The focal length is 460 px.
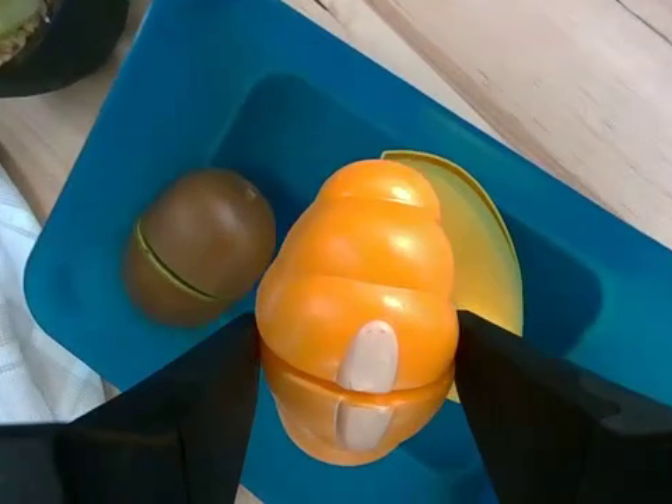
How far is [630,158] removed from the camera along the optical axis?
168mm

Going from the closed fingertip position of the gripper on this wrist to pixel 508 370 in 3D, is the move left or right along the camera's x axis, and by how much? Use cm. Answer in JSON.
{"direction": "right", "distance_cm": 2.3}

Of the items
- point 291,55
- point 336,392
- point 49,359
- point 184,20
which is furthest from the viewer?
point 49,359

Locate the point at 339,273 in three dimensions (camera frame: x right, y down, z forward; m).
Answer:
(0.001, 0.004, 0.086)

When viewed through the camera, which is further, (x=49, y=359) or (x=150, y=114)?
(x=49, y=359)

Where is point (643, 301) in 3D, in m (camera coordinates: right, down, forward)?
(0.105, 0.017, 0.158)

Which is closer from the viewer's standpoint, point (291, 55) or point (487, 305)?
point (487, 305)

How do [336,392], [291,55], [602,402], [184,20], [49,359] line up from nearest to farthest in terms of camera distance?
[602,402], [336,392], [184,20], [291,55], [49,359]

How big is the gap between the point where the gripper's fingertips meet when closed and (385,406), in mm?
26

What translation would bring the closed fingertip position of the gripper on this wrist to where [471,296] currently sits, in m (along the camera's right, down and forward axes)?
(0.037, -0.004, 0.040)

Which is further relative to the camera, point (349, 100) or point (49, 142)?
point (49, 142)

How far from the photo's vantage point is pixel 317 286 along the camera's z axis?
8.6 cm

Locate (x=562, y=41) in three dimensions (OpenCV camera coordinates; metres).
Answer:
(0.082, -0.076, 0.167)

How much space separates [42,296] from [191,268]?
0.05 m

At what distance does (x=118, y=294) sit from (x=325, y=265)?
0.384 feet

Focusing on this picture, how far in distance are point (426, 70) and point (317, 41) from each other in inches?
2.39

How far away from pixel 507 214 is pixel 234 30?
120 mm

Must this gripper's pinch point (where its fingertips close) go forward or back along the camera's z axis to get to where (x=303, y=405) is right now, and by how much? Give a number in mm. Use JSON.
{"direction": "back", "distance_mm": 21}

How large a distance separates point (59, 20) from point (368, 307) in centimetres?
14.7

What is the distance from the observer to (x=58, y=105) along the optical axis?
20.8 cm

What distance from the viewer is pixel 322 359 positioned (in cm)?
8.4

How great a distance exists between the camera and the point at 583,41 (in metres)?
0.17

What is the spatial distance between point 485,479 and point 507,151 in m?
0.14

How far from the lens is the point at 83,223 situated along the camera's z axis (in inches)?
5.90

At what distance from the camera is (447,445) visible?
196 mm

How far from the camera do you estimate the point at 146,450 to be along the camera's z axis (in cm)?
4.9

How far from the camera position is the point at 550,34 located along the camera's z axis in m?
0.17
